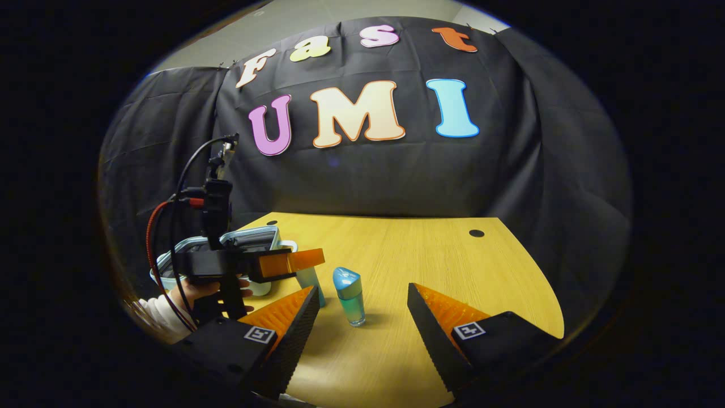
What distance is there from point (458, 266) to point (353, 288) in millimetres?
338

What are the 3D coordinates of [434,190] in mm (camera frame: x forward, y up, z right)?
(679, 86, 280)

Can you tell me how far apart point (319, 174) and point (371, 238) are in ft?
1.303

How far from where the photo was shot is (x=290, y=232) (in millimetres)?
721

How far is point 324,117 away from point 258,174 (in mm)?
501

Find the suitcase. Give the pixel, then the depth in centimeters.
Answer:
(250, 241), 57.5 centimeters

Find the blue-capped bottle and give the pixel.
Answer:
(350, 303)

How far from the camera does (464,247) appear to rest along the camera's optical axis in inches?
19.47

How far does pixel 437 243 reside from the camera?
0.541 meters

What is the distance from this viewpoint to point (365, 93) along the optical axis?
622mm

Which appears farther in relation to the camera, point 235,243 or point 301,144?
point 301,144

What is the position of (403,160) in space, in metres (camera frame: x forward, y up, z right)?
(0.667, 0.215, 0.155)

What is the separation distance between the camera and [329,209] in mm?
842

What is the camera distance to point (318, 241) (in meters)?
0.635

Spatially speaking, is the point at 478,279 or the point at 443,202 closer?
the point at 478,279

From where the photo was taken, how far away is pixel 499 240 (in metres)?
0.486

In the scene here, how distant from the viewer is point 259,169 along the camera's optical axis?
2.782ft

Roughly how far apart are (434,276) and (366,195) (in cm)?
47.1
